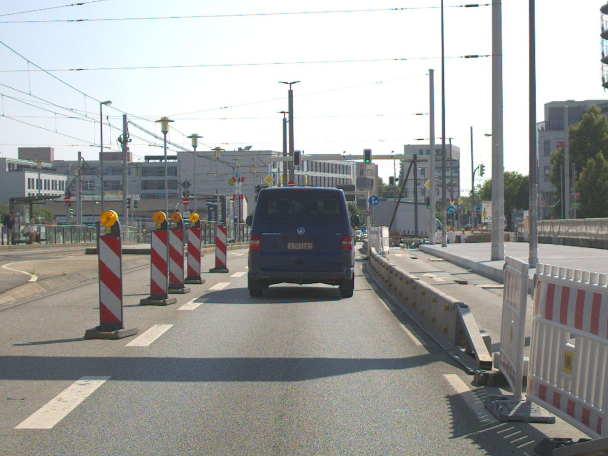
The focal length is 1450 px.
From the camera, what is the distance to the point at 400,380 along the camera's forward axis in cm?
1270

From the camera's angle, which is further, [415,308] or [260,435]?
[415,308]

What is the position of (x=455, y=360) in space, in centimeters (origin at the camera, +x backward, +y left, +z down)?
(-1439, -151, 131)

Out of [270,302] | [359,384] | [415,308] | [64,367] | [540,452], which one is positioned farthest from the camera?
[270,302]

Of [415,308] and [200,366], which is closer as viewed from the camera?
[200,366]

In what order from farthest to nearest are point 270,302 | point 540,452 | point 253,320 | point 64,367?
1. point 270,302
2. point 253,320
3. point 64,367
4. point 540,452

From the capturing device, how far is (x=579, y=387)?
931 cm

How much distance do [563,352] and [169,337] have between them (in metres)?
7.63

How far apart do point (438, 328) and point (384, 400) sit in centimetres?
675

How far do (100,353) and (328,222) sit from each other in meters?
10.0

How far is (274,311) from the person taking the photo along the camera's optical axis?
837 inches

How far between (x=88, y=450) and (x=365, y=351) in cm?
652

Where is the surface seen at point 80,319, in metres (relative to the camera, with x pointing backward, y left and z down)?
(-19.07, 2.94, 1.20)

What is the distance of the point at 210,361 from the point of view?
1422cm

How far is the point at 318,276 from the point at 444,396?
12.7 m

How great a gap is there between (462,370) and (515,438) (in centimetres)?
405

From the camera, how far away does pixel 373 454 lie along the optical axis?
890 centimetres

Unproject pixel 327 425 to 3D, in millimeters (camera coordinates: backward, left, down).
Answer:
(-10149, -164, 1373)

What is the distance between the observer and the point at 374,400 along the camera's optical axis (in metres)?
11.5

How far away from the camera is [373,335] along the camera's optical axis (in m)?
17.4

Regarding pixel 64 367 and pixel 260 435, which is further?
pixel 64 367

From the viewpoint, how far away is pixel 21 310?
20.6m

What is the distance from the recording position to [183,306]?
22252 mm
